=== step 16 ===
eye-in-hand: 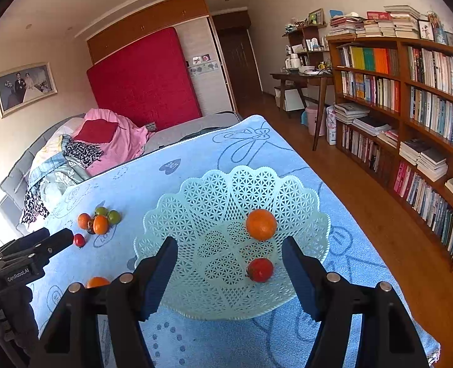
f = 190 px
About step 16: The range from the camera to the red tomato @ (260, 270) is eighteen centimetres.
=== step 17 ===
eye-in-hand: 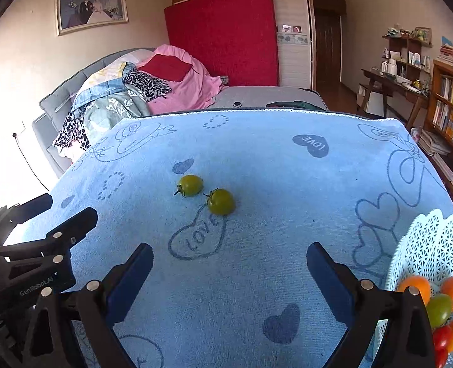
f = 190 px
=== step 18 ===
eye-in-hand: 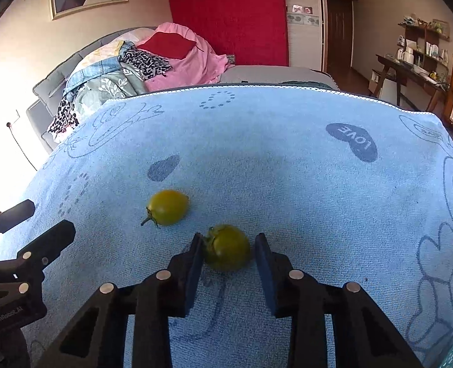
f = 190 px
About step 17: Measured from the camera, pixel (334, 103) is two hundred sixty-four centimetres away.
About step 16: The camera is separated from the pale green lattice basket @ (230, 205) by twenty-nine centimetres.
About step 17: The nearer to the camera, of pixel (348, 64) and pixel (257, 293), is pixel (257, 293).
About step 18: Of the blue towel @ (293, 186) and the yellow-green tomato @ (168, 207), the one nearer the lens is the yellow-green tomato.
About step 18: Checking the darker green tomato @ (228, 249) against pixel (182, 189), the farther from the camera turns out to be pixel (182, 189).
